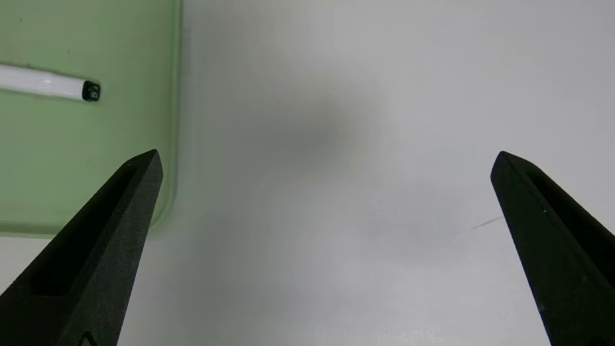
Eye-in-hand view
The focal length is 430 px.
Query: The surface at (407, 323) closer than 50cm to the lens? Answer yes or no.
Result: Yes.
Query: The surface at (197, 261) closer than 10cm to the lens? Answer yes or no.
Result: No.
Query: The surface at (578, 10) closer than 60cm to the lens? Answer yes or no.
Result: Yes.
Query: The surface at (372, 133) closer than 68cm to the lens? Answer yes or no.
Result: Yes.
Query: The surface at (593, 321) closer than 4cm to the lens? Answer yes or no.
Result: No.
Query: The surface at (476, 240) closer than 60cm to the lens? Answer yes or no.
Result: Yes.
